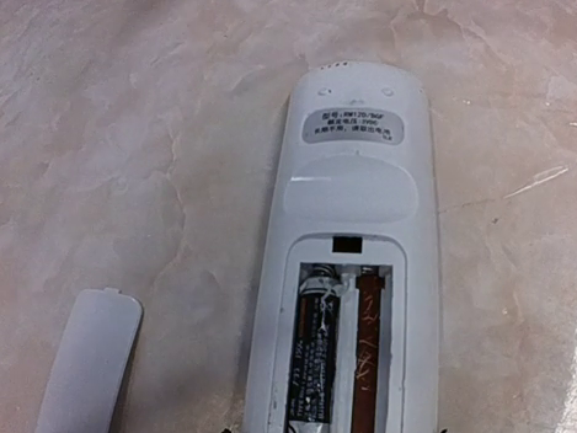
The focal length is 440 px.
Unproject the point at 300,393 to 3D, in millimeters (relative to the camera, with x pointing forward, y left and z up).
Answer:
(88, -2, -38)

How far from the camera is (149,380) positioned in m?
0.115

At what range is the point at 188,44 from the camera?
185mm

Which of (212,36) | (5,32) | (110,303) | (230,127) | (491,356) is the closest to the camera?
(491,356)

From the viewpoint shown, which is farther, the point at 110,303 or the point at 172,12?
the point at 172,12

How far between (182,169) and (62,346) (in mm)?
72

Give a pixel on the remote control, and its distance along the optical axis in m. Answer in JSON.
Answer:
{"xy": [350, 197], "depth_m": 0.108}

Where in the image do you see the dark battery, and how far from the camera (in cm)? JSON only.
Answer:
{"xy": [315, 369], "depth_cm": 9.0}

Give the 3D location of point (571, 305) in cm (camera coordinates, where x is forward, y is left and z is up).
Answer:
(10.0, -7.8, -2.4)

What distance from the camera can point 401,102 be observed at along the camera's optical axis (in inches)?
4.92

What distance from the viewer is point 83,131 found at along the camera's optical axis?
0.172 m

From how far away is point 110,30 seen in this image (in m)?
0.210

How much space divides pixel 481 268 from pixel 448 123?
0.052 meters

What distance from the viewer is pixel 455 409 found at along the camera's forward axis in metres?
0.096

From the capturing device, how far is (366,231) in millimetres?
103

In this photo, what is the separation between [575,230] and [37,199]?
0.196m

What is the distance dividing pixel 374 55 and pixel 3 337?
0.176 meters

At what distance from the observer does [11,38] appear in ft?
0.805

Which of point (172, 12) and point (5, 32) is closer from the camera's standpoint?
point (172, 12)
